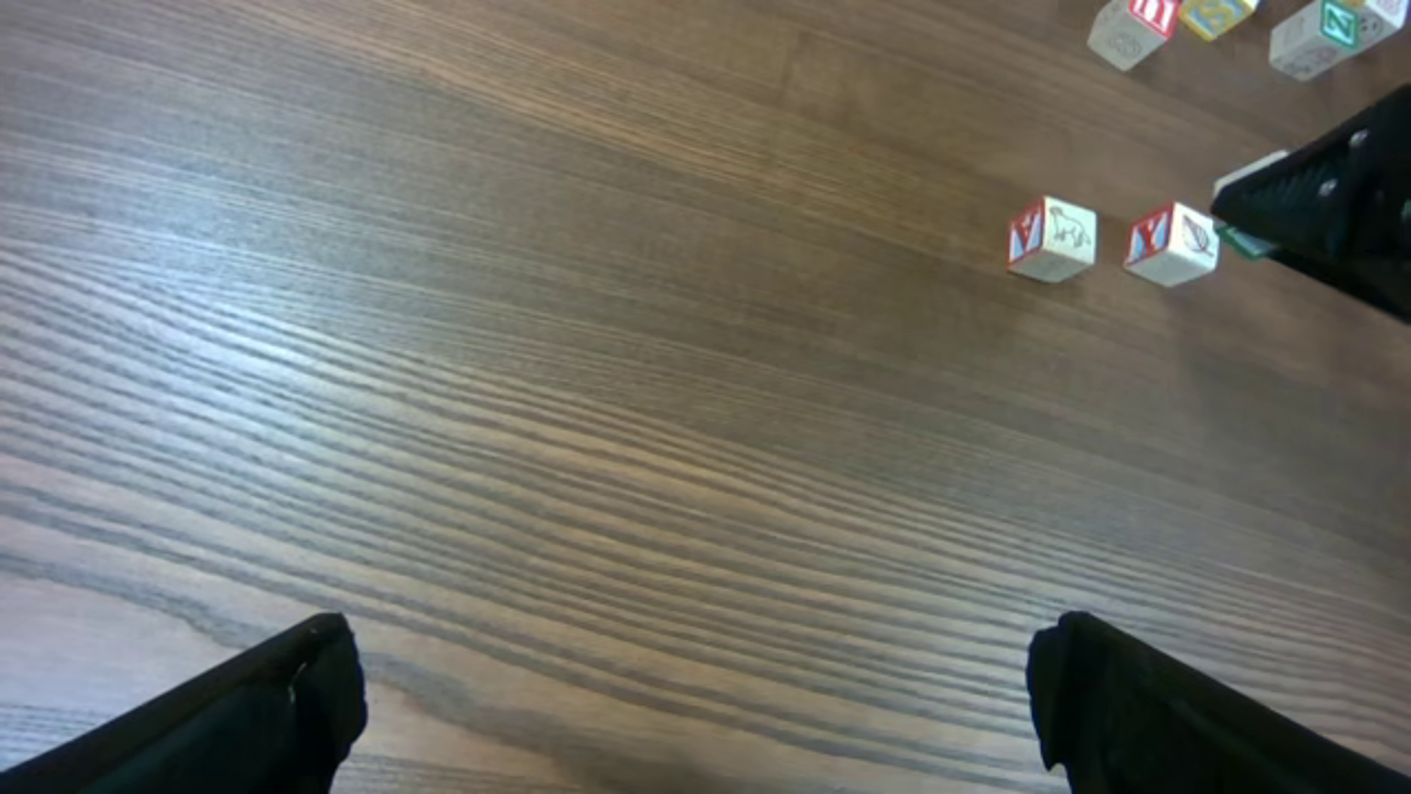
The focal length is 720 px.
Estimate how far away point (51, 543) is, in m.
0.250
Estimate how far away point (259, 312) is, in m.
0.282
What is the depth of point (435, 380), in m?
0.293
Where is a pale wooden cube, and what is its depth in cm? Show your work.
Position in the image: (1054, 228)
Endpoints: (1052, 199), (1052, 281)
Span in the image = 281 - 199 = 82 px
Actual span: about 4.2 cm
Distance = focal length * actual span / span in the image = 720 * 4.2 / 82 = 36.9 cm
